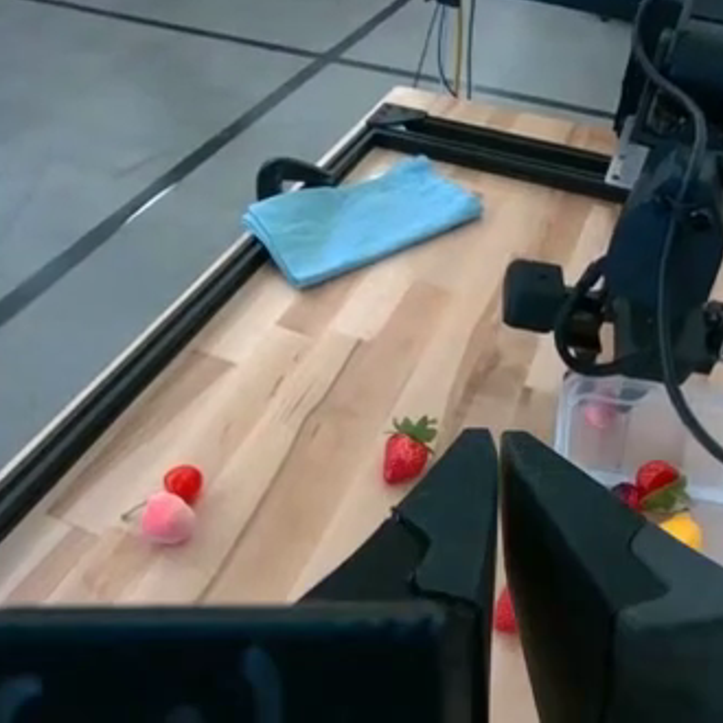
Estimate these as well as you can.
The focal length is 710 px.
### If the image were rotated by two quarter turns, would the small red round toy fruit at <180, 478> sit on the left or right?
right

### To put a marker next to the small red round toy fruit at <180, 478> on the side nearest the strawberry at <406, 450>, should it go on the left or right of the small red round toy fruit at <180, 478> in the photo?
right

